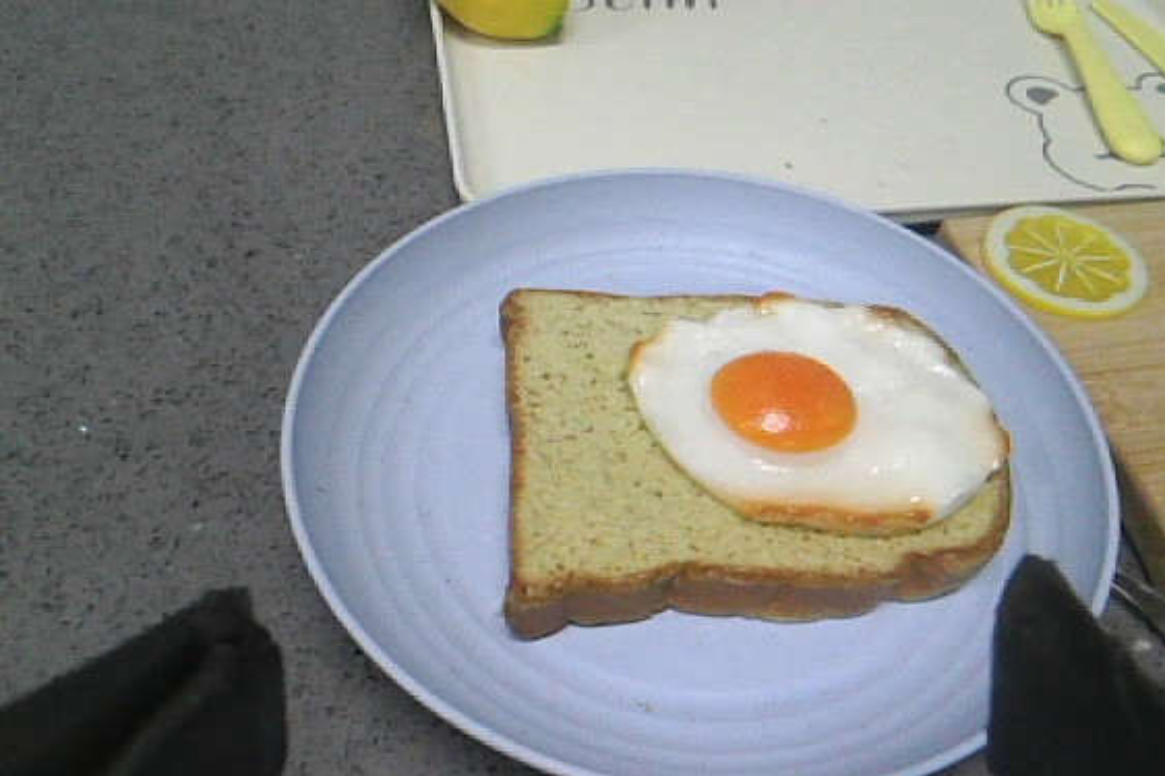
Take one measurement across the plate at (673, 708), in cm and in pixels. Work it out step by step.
Physical span ≈ 21.3 cm
Opposite edges: (287, 397), (1107, 580)
Apparent span = sqrt((1107 - 287)^2 + (580 - 397)^2) = 840 px
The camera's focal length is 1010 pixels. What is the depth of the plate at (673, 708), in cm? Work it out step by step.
Depth = focal length * physical span / apparent span = 1010 * 21.3 / 840 = 25.6 cm
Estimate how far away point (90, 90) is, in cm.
40.8
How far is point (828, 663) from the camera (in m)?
0.260
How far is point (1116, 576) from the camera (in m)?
0.283
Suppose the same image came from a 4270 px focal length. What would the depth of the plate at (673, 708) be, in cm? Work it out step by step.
Depth = focal length * physical span / apparent span = 4270 * 21.3 / 840 = 108.3 cm
